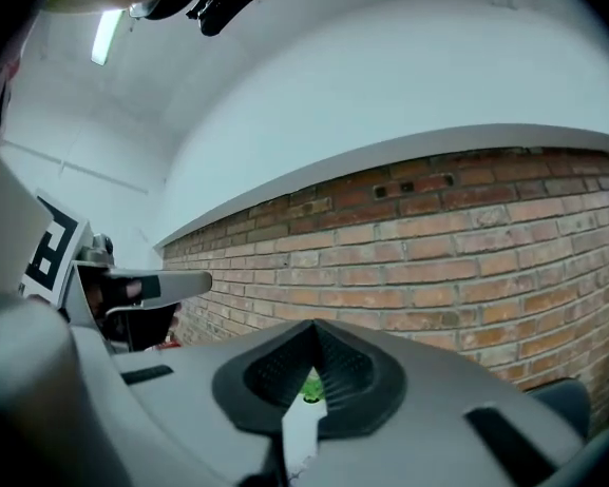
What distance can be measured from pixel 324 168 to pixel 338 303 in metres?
0.370

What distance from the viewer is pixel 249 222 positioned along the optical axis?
696 mm

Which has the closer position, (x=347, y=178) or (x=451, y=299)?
(x=451, y=299)

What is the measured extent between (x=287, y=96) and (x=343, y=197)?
0.492 meters

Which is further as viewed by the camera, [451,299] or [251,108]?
[251,108]

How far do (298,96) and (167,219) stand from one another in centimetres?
140.5

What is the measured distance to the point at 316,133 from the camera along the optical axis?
385mm

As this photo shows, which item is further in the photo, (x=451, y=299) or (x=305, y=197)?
(x=305, y=197)

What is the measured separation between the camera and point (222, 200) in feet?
1.946

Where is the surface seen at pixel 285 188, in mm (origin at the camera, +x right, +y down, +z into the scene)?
(-63, -181, 504)

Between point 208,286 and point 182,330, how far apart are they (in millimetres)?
1358

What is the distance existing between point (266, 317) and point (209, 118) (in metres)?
1.715

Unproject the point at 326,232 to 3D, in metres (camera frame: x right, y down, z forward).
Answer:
(0.067, -0.034, 0.481)

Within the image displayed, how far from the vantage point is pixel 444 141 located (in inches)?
9.74

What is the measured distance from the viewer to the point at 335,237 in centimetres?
46.2

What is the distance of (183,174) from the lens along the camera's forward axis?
3.692 ft

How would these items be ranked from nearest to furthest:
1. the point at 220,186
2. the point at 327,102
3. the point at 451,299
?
the point at 451,299
the point at 327,102
the point at 220,186

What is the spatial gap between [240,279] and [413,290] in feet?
2.104

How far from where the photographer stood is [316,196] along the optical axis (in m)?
0.524

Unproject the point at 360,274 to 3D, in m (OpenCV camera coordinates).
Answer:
(0.148, 0.083, 0.404)

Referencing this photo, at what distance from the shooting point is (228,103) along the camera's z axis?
3.051 ft

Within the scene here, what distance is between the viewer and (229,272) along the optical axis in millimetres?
721

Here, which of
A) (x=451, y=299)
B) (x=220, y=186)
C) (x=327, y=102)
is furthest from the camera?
(x=220, y=186)
